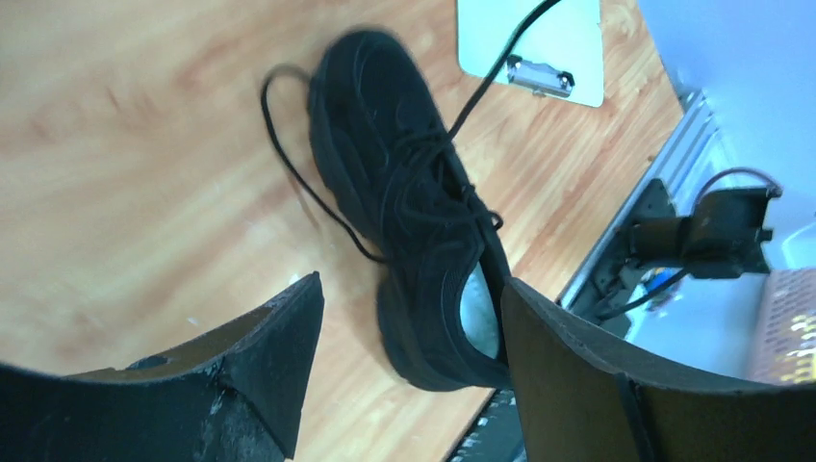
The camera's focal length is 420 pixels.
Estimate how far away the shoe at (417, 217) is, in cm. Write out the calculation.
Physical size ≈ 25.4 cm
Opposite edges: (349, 34), (480, 386)
Size in pixels = sqrt((480 - 349)^2 + (386 - 34)^2) = 376 px
Distance from the camera = focal length * physical size / size in pixels = 420 * 25.4 / 376 = 28.4 cm
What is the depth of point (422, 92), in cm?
28.8
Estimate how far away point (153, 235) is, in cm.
25.9
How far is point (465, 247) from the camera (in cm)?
25.5
